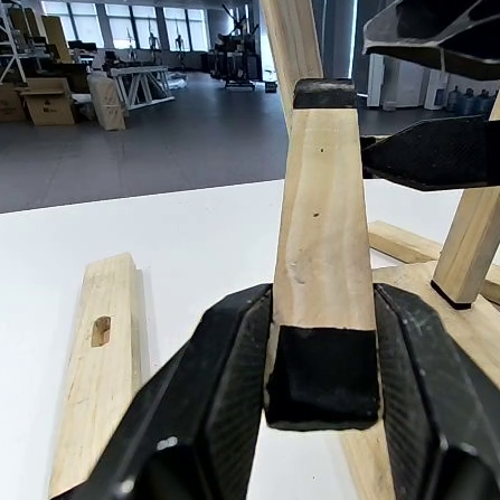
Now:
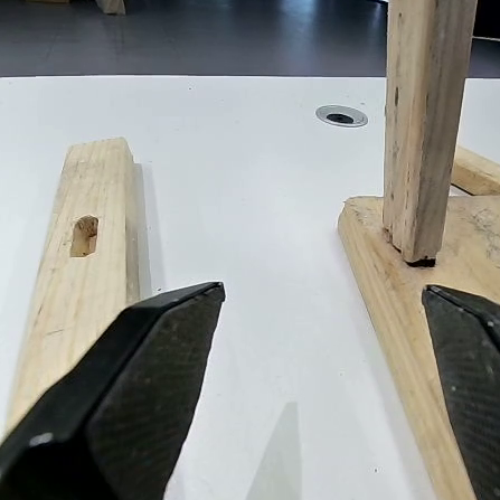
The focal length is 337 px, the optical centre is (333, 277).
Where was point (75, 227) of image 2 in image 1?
[94, 325]
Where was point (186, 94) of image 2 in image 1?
[177, 208]
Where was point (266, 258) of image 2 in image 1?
hidden
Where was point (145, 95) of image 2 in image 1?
[145, 213]
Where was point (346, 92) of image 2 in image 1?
hidden
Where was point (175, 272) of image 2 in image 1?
[167, 350]
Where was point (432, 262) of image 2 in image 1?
hidden
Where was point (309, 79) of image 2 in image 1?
[277, 183]
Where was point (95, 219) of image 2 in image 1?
[108, 318]
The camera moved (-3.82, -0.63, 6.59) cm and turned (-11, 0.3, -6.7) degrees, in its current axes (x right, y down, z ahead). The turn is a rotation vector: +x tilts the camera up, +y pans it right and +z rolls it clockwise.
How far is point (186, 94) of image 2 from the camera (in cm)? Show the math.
In image 1: (177, 208)
Lens distortion: small
Corrected for the turn = (177, 208) rotated by (11, -0.3, 6.7) degrees = (178, 117)
Parallax in y = 117 - 94 = 23 px
Pixels from centre = 117 - 277 = -160 px
Depth = (focal length * move down - pixels from centre * move ahead) / parallax = (337 * (-0.63) - (-160) * 6.59) / 23 = (-212.31 - (-1054.4)) / 23 = 842.09 / 23 = 36.6 cm
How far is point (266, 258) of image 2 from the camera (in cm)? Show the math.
In image 1: hidden, so can't triangulate
Depth ≈ 20.6 cm
